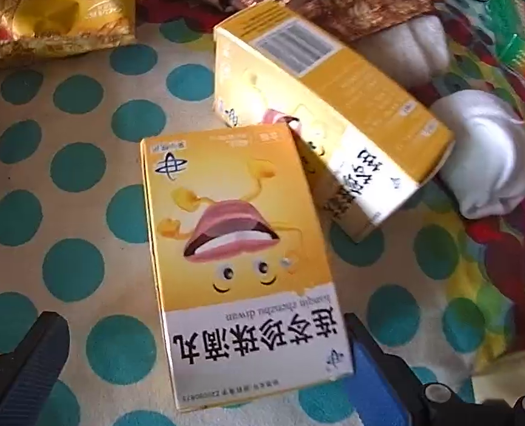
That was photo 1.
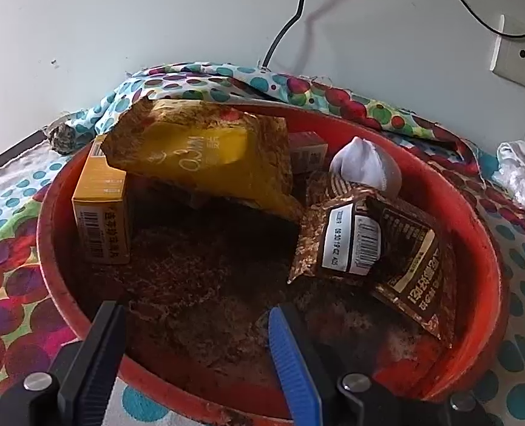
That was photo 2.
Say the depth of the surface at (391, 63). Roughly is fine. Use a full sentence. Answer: The depth of the surface at (391, 63) is 46 cm.
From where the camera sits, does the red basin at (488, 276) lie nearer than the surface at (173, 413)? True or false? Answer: false
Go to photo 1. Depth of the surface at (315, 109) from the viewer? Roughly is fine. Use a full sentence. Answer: From the look of it, the surface at (315, 109) is 12 cm from the camera.
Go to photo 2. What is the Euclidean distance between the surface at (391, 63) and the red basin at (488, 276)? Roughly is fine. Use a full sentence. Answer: In the real scene, the surface at (391, 63) and the red basin at (488, 276) are separated by 34 cm, point to point.
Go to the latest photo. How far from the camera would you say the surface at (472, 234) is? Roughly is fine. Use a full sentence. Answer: The range from the camera to the surface at (472, 234) is 27 cm.
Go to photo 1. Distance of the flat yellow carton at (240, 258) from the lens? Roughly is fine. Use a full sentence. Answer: The flat yellow carton at (240, 258) has a depth from the camera of 10 cm.
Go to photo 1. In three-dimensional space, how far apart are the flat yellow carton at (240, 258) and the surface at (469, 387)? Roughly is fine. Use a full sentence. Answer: Taking depth into account, the flat yellow carton at (240, 258) and the surface at (469, 387) are 12 cm apart.
